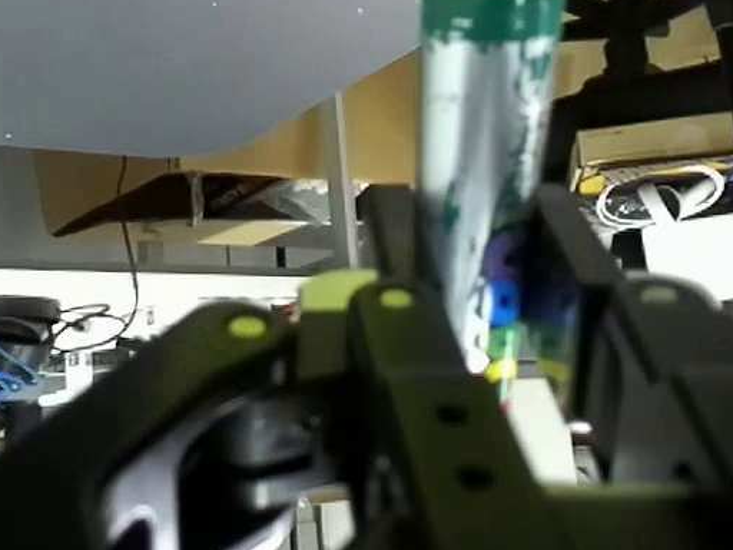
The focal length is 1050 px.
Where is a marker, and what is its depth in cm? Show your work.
Location: (486, 105)
Edges: (416, 148), (542, 157)
Apparent size = √((542 − 416)² + (157 − 148)²) = 126 px
True size ≈ 1.8 cm
Distance from the camera = focal length × true size ÷ apparent size = 1050 × 1.8 ÷ 126 = 15.0 cm
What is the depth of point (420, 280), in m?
0.144
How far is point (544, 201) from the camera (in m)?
0.159
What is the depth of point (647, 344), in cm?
11.8
